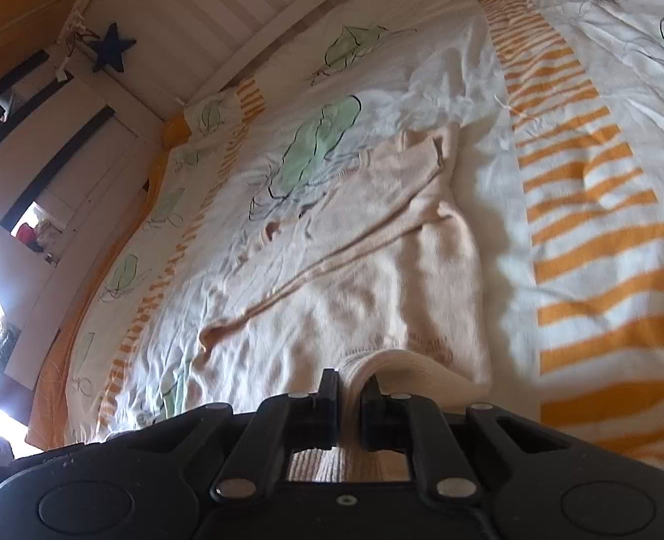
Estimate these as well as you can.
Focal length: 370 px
Can you tell how far the point at (625, 439) is from the camera? Answer: approximately 123 mm
Need depth of the point at (374, 69) from the camera. Answer: approximately 712 mm
Is the point at (77, 98) located more distant from the camera compared to the point at (86, 497)? Answer: yes
Given the point at (99, 274) and the point at (334, 156), return the one closer to the camera. Answer: the point at (334, 156)
What's the distance to the point at (563, 184) from the camera position? Answer: approximately 237 mm
